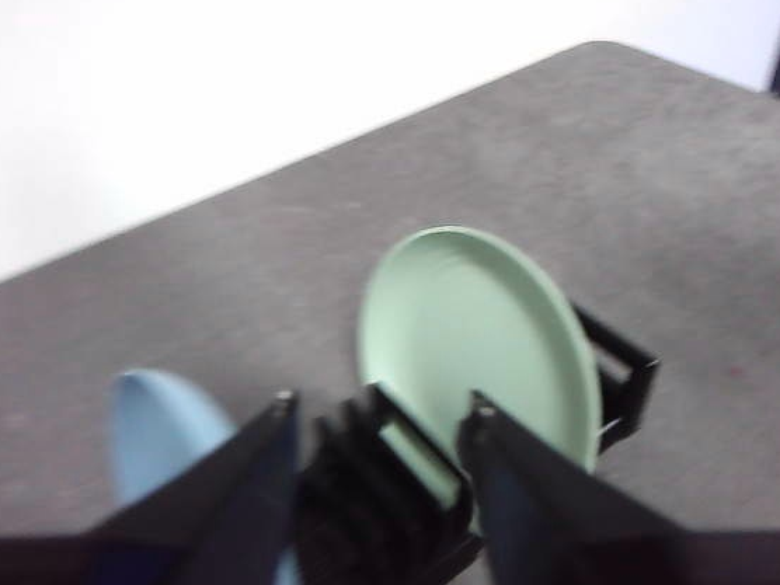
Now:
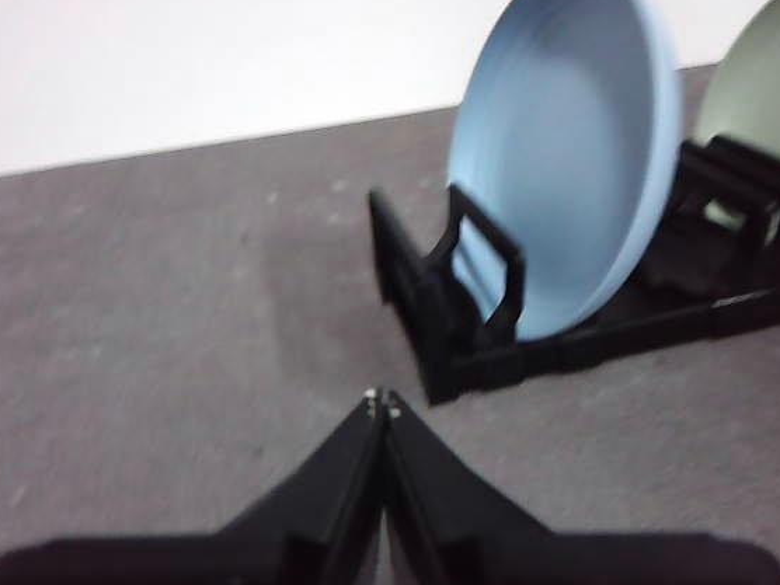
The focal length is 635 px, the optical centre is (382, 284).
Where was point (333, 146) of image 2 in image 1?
out of view
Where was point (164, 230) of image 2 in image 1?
out of view
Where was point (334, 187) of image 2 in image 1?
[3, 430]
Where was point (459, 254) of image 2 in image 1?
out of view
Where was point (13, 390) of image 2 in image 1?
out of view
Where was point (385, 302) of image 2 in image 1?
out of view
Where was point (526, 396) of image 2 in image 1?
out of view
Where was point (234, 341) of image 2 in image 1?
out of view
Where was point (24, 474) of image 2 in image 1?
out of view
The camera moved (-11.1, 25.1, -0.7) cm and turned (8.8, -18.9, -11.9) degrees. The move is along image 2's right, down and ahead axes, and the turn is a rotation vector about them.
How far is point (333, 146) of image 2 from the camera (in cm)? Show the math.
In image 1: out of view, so can't triangulate
Depth: about 69.3 cm
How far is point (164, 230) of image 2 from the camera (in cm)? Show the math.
In image 1: out of view, so can't triangulate
Depth: about 54.7 cm
